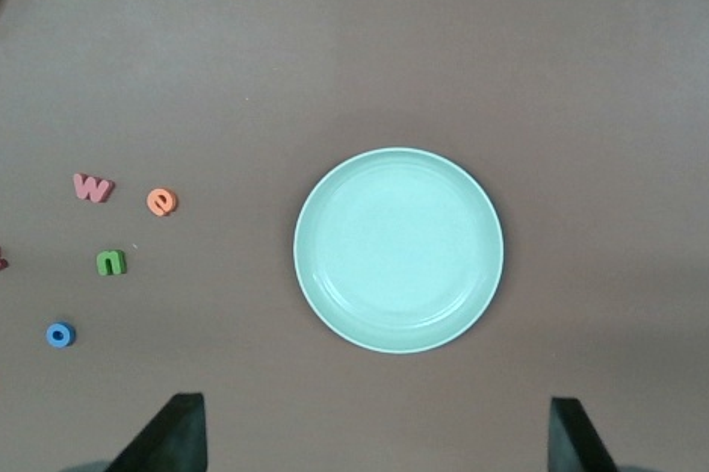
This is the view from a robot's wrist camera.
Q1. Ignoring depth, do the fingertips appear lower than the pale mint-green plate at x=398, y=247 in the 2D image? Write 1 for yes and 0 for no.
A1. 1.

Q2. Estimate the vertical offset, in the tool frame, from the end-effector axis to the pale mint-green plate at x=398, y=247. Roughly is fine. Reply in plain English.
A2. The up/down offset of the pale mint-green plate at x=398, y=247 from the tool axis, in the tool frame, is 0.04 meters down.

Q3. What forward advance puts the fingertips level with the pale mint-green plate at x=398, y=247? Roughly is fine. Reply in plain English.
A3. For the fingertips to be even with the pale mint-green plate at x=398, y=247, the arm must advance 0.41 meters.

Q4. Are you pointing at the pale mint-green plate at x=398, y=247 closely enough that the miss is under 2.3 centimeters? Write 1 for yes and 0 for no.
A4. 0

